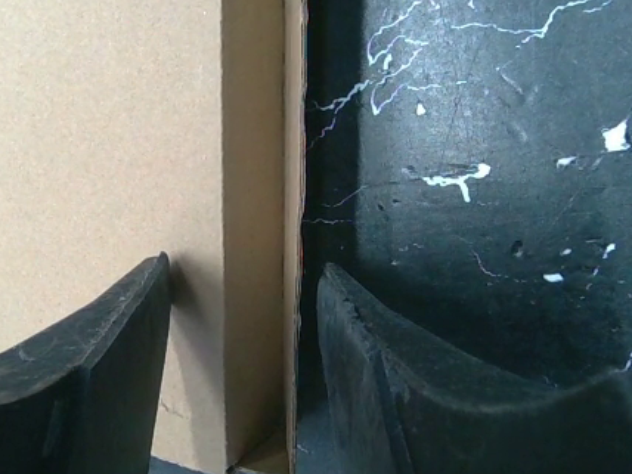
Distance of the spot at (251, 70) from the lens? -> The spot at (251, 70) appears at a camera distance of 0.142 m.
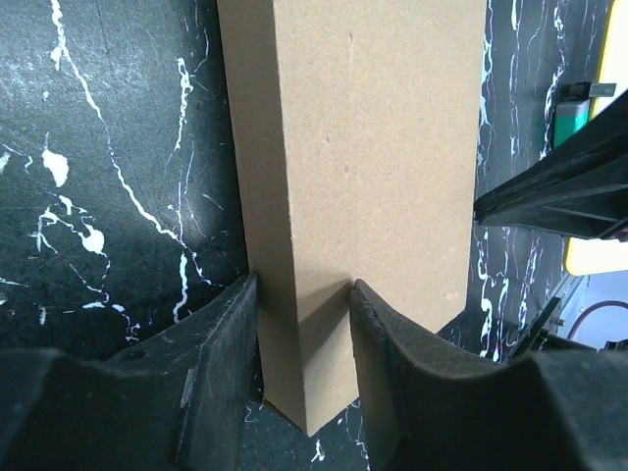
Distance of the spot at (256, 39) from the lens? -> The spot at (256, 39) appears at a camera distance of 0.110 m.
